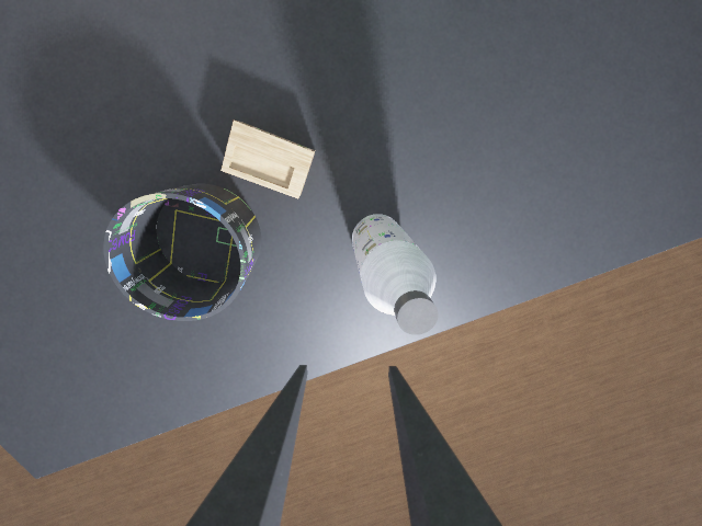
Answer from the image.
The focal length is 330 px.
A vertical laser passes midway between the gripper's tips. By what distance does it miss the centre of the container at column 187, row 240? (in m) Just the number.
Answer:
0.16
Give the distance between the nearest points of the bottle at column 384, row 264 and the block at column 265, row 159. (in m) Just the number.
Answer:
0.08
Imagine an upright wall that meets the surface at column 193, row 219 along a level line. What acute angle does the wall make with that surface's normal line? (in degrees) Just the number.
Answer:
0
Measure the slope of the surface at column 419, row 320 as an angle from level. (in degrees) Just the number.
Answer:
0
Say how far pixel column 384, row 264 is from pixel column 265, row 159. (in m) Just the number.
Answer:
0.19
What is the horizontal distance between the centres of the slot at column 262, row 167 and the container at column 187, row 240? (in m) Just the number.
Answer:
0.12
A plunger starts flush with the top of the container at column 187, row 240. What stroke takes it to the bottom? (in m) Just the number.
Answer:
0.09
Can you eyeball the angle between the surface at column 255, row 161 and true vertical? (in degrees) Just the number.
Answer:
89
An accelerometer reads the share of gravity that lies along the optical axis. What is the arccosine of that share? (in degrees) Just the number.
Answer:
20
